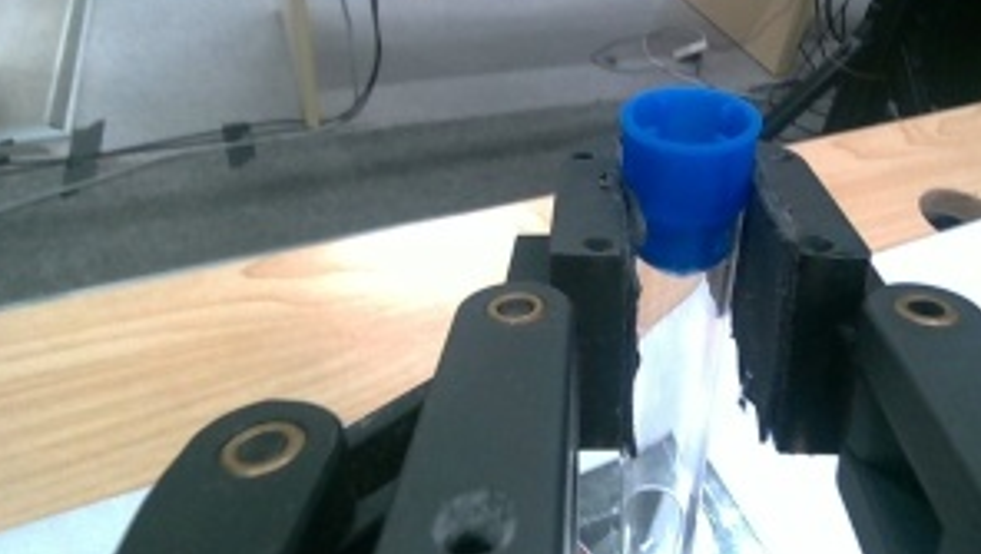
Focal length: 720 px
Is the blue cap's width under 0.04 meters? Answer yes or no.
Yes
Please tell me how long the blue cap is. Answer in metres.
Approx. 0.03 meters
What's the z-distance of the blue cap from the camera (metres)?
Approx. 0.11 meters
